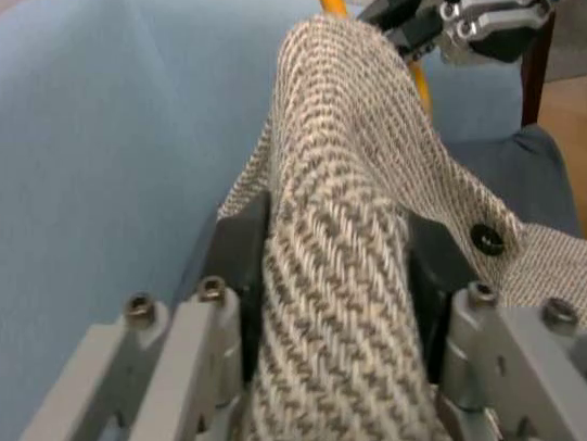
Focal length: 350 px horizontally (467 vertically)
From the camera, how far is pixel (25, 406)? Answer in centimetres. -> 40
What depth does the camera see pixel (169, 128) at? Answer in centimetres. -> 67
Which would the camera see as farther away: pixel (581, 72) or pixel (29, 269)? -> pixel (581, 72)
Work out whether pixel (582, 41) or pixel (169, 202) is the more distant one. -> pixel (582, 41)
How far apart are pixel (29, 269) and pixel (50, 239) in real space, point to point? Answer in centimetres. -> 4
What's the length of the vector from pixel (582, 41) to pixel (25, 406)? Answer in centimetres. -> 185
Could you tell me how far apart pixel (169, 202) and pixel (581, 72) really are? Answer in centimetres. -> 146
Please report the distance between the lens and pixel (50, 239). Answer in centimetres. -> 44
